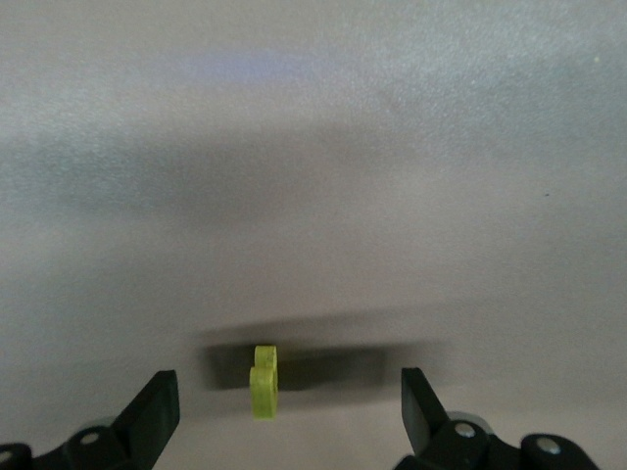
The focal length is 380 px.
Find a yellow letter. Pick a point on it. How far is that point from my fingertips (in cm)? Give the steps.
Where the fingertips would meet: pixel (290, 374), depth ≈ 16.4 cm
Yellow letter: pixel (264, 380), depth ≈ 13.9 cm
Forward = object depth - fingertip depth = 13.9 - 16.4 = -2.5 cm
Right of the fingertips ≈ -0.8 cm
Down from the fingertips ≈ -0.7 cm
Straight-line distance = sqrt(forward^2 + right^2 + down^2) = sqrt((-2.5)^2 + (-0.8)^2 + (-0.7)^2) = 2.7 cm
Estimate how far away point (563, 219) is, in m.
0.144
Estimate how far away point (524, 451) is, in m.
0.096
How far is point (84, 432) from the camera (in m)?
0.103
